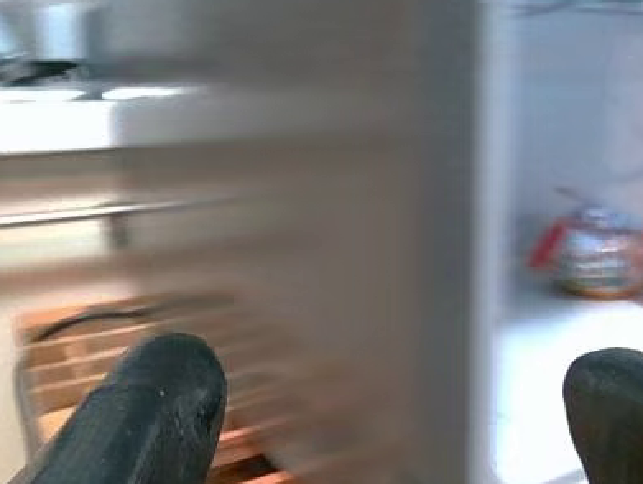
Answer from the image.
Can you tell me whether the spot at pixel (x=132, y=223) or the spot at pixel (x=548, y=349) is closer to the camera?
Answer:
The spot at pixel (x=548, y=349)
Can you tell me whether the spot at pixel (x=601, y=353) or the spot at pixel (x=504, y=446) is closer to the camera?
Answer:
The spot at pixel (x=601, y=353)
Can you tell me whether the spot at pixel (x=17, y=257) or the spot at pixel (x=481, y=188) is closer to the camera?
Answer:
The spot at pixel (x=481, y=188)
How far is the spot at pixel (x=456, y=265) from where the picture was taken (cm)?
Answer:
19 cm
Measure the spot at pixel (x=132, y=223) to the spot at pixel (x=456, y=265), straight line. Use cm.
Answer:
40 cm
